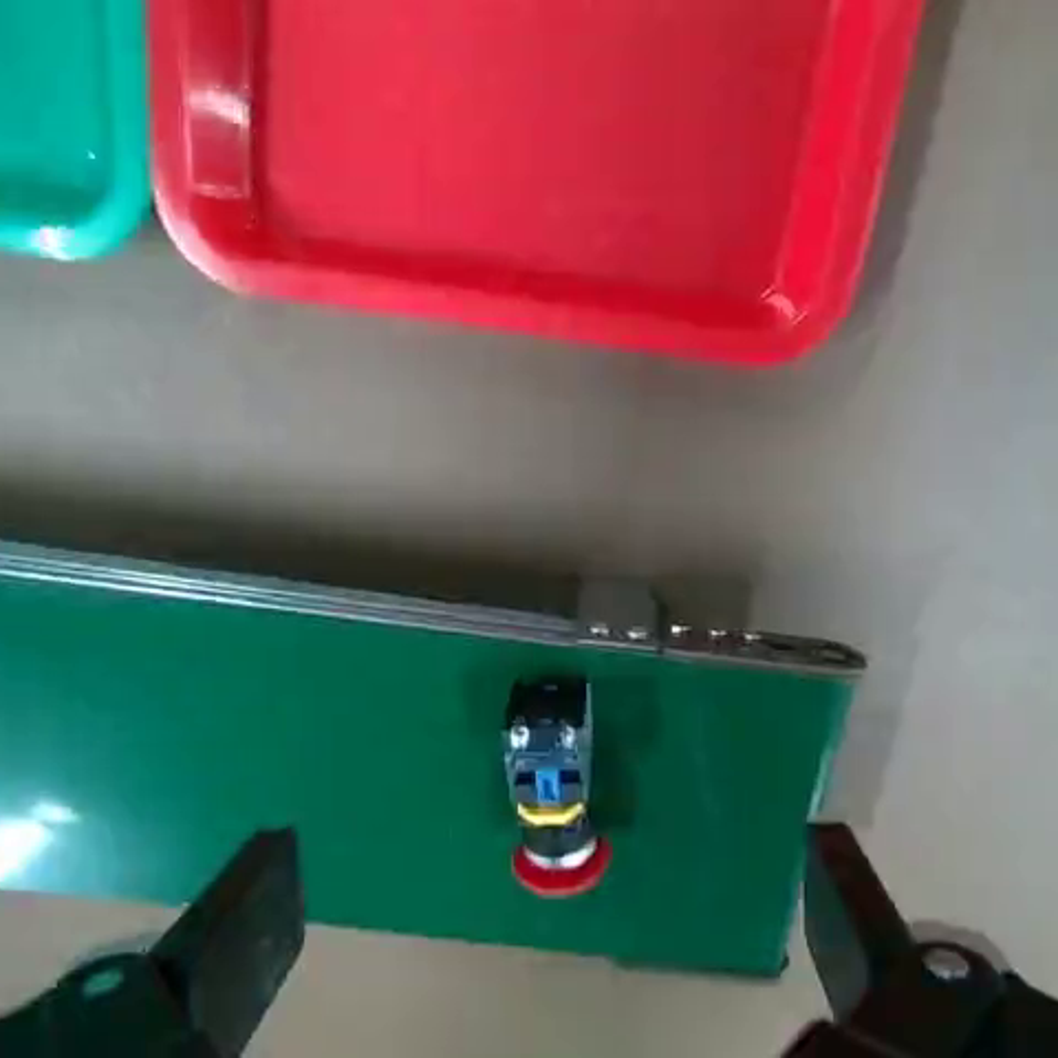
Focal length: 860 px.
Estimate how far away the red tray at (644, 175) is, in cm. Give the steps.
True size ~ 26.5 cm
Edges: (155, 181), (880, 181)
Apparent size = 880 - 155 = 725 px
Depth = focal length * true size / apparent size = 860 * 26.5 / 725 = 31.4 cm
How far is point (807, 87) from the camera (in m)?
0.32
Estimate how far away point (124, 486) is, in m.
0.38
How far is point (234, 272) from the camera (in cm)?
32.1
